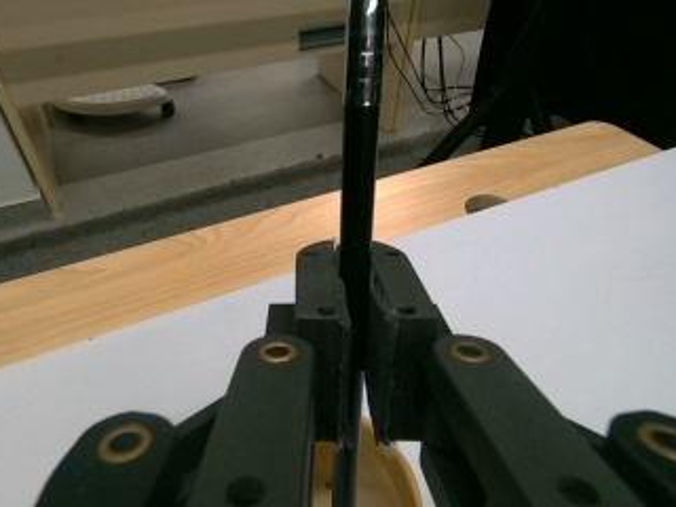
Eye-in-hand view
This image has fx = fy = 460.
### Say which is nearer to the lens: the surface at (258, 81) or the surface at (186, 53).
surface at (186, 53)

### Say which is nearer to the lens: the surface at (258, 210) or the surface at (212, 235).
surface at (212, 235)

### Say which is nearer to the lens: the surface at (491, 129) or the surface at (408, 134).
surface at (491, 129)

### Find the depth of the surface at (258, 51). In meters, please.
1.31

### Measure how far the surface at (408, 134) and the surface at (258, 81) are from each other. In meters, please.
0.71

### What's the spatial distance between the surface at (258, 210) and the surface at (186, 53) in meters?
0.47

